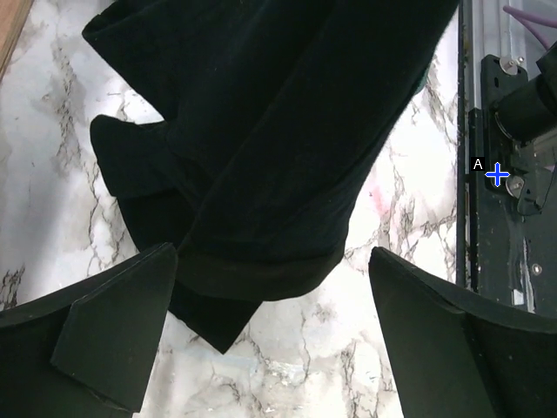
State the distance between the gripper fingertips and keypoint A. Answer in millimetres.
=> 365 mm.
